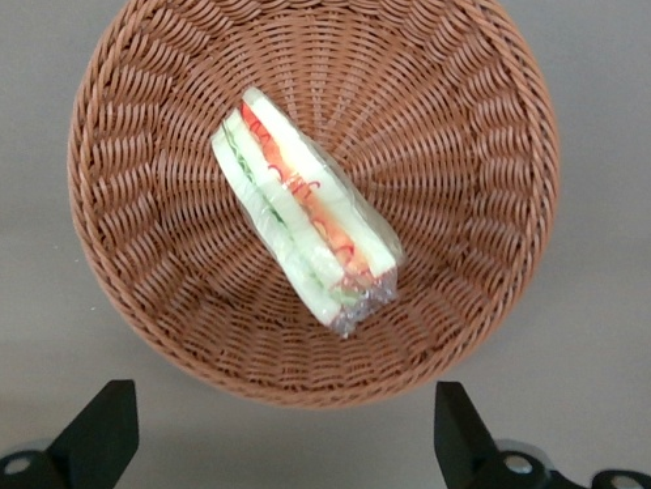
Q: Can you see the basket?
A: yes
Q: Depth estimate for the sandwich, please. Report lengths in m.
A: 0.257 meters
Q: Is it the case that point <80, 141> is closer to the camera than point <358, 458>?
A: yes
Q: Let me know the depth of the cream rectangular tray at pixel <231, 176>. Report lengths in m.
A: not found
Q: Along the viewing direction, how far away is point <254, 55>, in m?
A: 0.319 meters
